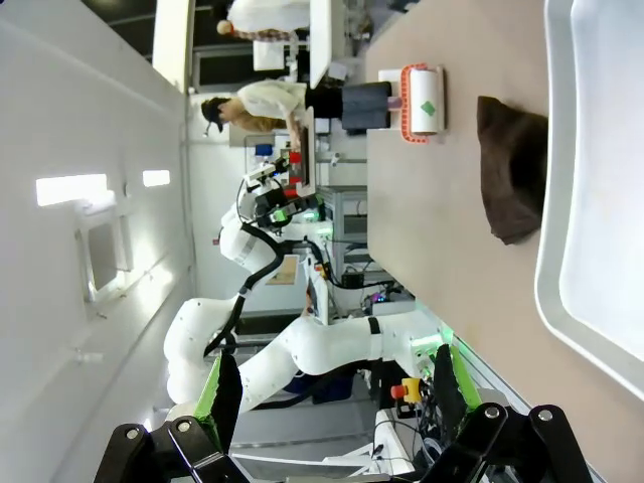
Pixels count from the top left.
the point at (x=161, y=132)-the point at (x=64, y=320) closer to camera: the point at (x=64, y=320)
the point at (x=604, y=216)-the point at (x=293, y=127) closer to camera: the point at (x=604, y=216)
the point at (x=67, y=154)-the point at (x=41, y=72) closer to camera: the point at (x=41, y=72)
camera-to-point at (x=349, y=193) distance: 2.42 metres
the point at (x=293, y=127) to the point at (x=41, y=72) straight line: 1.73 metres
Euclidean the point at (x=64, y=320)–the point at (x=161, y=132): 3.12 metres
